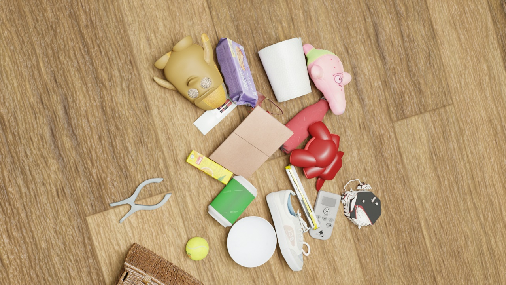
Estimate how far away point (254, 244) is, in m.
1.03
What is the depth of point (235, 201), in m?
1.01
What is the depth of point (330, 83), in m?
1.04
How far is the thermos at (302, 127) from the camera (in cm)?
111.7
